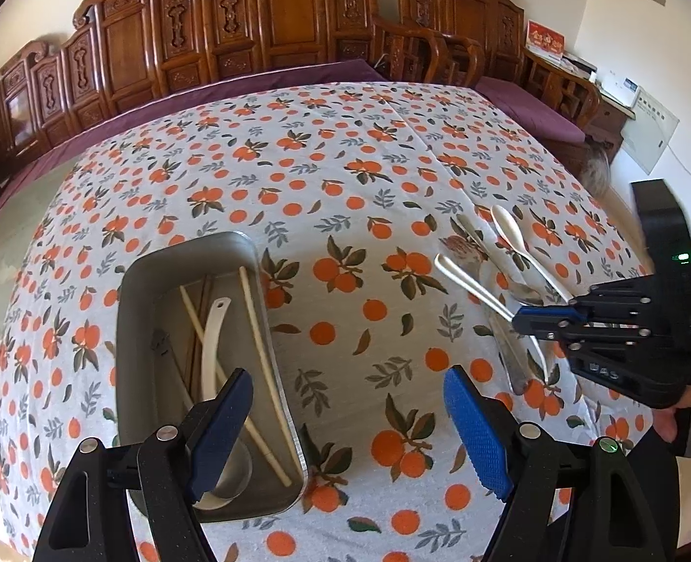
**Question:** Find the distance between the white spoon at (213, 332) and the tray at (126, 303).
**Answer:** Somewhere around 8.3 cm.

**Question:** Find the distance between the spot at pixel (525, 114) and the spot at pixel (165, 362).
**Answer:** Somewhere around 118.6 cm.

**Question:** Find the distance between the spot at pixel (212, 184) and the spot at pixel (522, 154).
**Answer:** Somewhere around 51.8 cm.

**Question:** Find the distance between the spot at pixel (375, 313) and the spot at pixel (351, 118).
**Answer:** Somewhere around 37.6 cm.

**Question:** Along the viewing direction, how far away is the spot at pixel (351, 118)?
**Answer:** It's 47.0 cm away.

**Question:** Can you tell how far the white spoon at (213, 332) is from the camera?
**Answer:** Around 21.8 cm.

